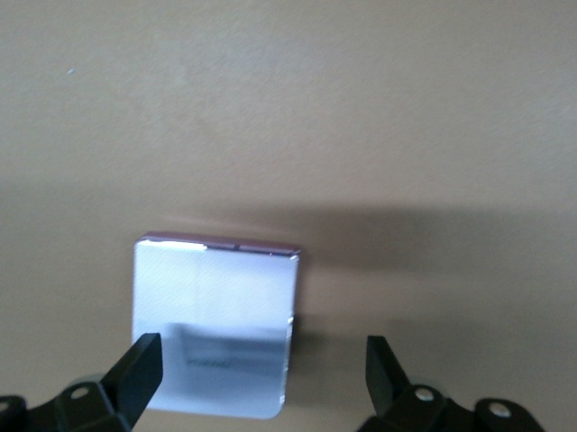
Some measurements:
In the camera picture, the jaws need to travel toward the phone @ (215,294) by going up.
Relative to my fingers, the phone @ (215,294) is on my left.
